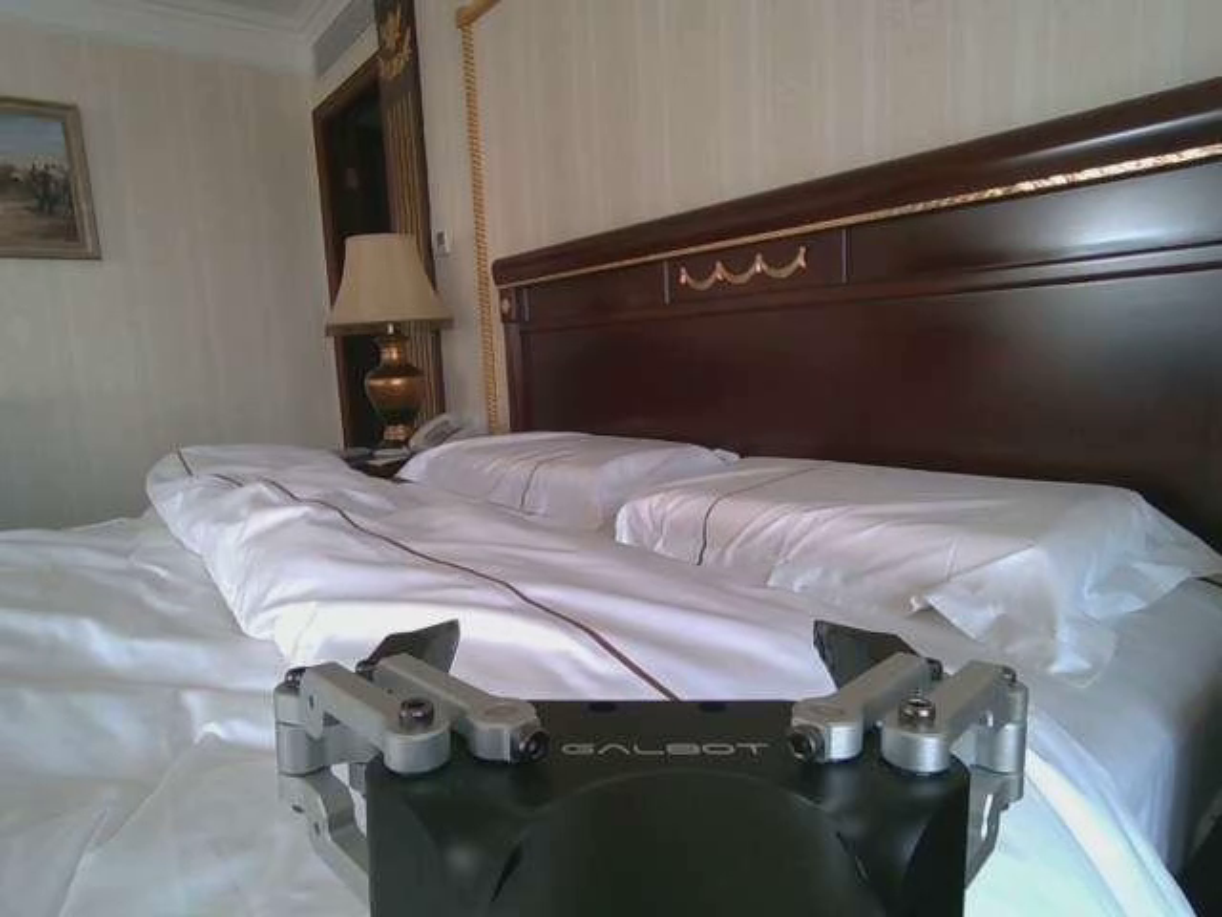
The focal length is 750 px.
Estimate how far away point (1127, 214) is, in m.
1.02
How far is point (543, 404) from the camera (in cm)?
223.1
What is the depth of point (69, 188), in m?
3.03
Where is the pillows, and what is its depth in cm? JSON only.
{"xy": [764, 495], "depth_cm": 110.0}
